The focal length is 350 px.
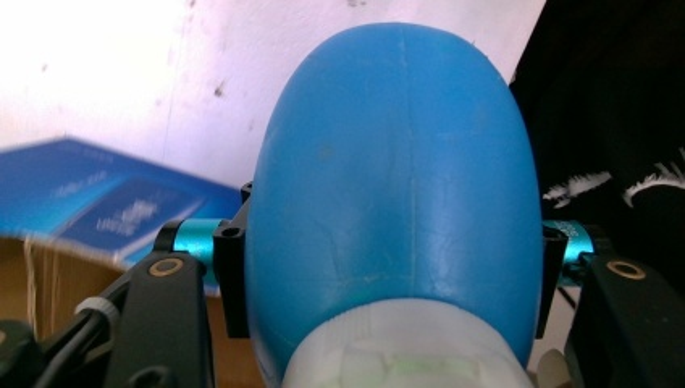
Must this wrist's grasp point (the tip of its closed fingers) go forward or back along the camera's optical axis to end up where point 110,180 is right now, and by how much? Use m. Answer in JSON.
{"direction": "forward", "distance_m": 0.168}

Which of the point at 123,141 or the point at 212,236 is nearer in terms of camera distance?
the point at 212,236

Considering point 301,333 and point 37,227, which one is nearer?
point 301,333

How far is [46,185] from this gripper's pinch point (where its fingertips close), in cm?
25.1

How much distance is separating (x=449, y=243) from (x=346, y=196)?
2.2 centimetres

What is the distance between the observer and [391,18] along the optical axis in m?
0.311

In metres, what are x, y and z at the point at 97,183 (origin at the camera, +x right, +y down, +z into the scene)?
(-0.188, -0.008, 0.268)

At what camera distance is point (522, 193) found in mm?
74

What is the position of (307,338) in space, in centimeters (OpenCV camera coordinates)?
(-0.6, 2.6, 6.2)

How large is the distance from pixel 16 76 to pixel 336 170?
0.391 metres

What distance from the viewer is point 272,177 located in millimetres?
76

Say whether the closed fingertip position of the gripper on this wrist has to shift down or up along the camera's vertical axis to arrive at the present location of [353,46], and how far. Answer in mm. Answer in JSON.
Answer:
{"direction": "up", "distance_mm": 37}

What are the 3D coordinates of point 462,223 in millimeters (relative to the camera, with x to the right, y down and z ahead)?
(23, 6, 68)

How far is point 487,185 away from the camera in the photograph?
7.1 cm

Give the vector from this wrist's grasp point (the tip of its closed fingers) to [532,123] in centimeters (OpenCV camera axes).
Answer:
(21.9, -8.7, 30.9)

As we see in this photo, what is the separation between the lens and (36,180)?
242mm

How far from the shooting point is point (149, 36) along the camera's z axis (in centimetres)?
30.6

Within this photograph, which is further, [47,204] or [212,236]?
[47,204]

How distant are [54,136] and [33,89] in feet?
0.142

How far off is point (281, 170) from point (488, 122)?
4.6 centimetres

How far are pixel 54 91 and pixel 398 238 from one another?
0.386 meters

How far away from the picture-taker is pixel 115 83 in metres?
0.318

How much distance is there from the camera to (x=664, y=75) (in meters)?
0.336

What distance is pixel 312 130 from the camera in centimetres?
7.6

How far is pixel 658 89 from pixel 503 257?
403 mm

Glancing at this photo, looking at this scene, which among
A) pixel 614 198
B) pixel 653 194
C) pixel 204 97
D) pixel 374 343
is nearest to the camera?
pixel 374 343

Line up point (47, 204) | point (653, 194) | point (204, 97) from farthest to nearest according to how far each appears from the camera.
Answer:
point (653, 194) > point (204, 97) > point (47, 204)
